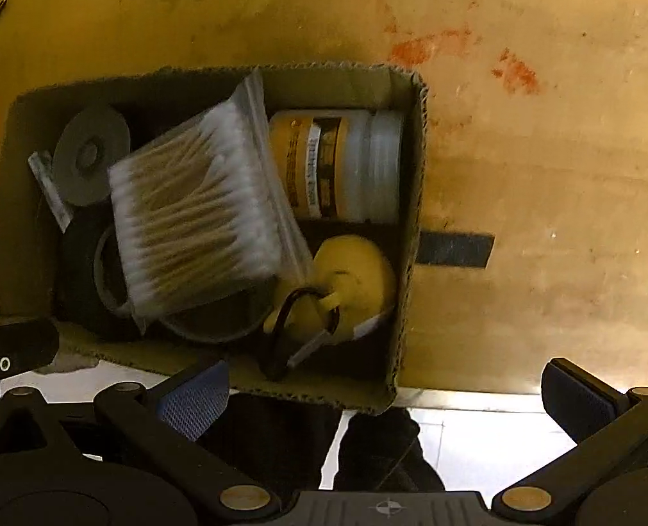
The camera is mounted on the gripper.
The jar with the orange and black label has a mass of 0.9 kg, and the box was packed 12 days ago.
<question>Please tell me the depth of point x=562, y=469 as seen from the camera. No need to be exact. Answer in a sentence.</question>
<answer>Point x=562, y=469 sits about 6 cm away.</answer>
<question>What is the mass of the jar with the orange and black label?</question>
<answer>0.9 kg</answer>
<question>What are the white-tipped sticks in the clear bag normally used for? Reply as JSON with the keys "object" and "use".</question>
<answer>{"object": "cotton swabs", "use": "cleaning small areas or applying liquids and creams"}</answer>
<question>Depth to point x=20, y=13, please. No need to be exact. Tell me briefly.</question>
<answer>29 cm from the camera.</answer>
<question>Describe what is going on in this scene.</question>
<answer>An open cardboard box holding assorted items, including a bag of cotton swabs, a plastic jar and a yellow object, sits at the edge of a wooden surface. A black strip and some red stains are on the wood to the right of the box. The dark jaws of a gripper show along the bottom, with a person's dark-clothed legs and a pale tiled floor behind them.</answer>
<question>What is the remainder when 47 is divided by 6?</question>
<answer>The remainder is 5.</answer>
